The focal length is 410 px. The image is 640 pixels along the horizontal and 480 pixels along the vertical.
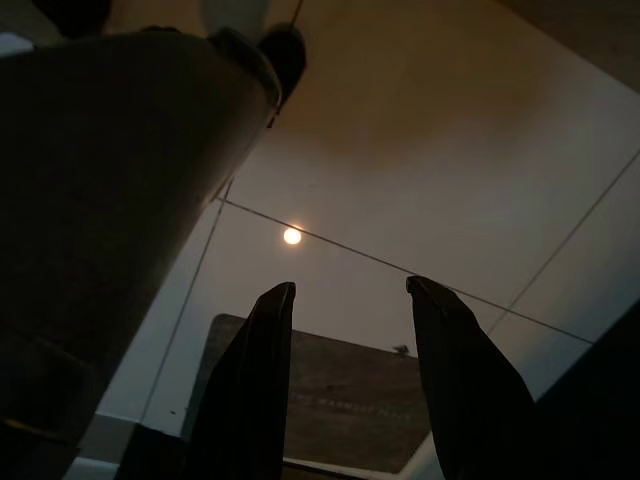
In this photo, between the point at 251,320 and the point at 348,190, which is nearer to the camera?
the point at 251,320

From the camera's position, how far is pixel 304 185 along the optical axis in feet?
2.087

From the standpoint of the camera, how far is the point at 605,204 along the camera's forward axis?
67.1 cm

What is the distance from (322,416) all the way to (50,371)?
2.795ft

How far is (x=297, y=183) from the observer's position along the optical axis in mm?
634

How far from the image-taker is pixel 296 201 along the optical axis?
2.132ft

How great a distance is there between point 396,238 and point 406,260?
4.9 centimetres

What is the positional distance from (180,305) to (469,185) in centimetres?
53.8

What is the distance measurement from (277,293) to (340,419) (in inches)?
34.17

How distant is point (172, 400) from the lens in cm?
84.0

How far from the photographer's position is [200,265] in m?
0.699

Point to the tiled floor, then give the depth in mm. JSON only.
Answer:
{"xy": [400, 200], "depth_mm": 653}

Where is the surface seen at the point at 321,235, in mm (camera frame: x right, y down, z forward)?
(5, 3, 682)

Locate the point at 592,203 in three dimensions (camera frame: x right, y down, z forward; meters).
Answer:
(0.455, -0.050, 0.669)

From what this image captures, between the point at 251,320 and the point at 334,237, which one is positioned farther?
the point at 334,237

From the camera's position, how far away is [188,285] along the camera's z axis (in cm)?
71.6

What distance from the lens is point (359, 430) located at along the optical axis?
0.896 meters
